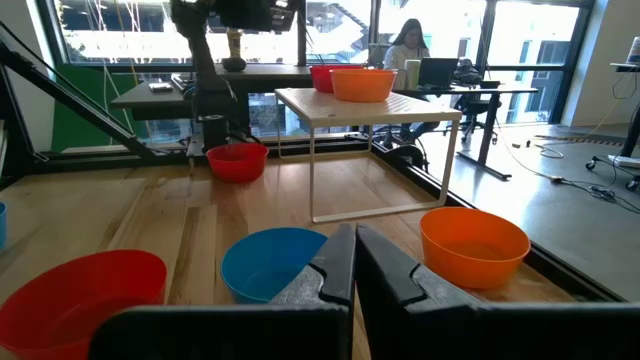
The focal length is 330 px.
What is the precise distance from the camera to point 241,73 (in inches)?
47.62

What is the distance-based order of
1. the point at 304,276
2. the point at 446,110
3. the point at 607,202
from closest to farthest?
1. the point at 304,276
2. the point at 446,110
3. the point at 607,202

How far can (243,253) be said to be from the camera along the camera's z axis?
1.154 feet

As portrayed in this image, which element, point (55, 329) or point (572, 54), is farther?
point (572, 54)

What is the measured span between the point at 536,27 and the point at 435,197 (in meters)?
4.214

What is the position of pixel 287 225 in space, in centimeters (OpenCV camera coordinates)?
(-5.7, 6.0, 47.8)

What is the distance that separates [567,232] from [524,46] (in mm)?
2758

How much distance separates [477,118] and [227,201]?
139.45 inches

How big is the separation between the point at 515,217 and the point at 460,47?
229.6 centimetres

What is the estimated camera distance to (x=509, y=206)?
2.233m

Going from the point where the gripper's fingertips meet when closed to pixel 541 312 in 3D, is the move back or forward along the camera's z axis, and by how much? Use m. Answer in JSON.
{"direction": "back", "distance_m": 0.072}

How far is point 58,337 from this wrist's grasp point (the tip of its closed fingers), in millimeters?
324

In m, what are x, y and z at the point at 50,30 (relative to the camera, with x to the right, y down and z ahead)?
(-2.287, -1.264, 2.724)

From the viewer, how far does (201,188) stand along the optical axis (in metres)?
0.592

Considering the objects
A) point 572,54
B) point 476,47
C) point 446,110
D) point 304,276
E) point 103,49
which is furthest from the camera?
point 572,54

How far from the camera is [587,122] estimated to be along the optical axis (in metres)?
4.113

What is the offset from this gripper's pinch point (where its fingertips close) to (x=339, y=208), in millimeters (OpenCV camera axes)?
(9, 21, 419)

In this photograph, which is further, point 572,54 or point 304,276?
point 572,54

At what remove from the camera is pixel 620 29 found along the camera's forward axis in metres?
3.728

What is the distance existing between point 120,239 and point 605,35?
506.0 cm

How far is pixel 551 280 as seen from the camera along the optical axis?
0.367 metres

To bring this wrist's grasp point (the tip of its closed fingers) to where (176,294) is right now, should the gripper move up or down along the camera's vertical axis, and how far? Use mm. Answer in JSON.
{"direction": "down", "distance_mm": 97}

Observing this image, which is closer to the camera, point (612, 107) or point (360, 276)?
point (360, 276)

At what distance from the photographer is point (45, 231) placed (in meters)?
0.450

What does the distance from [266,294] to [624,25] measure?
16.878 ft

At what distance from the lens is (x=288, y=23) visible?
0.533 meters

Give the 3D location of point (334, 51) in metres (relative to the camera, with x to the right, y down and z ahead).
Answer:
(0.075, -1.335, 3.358)
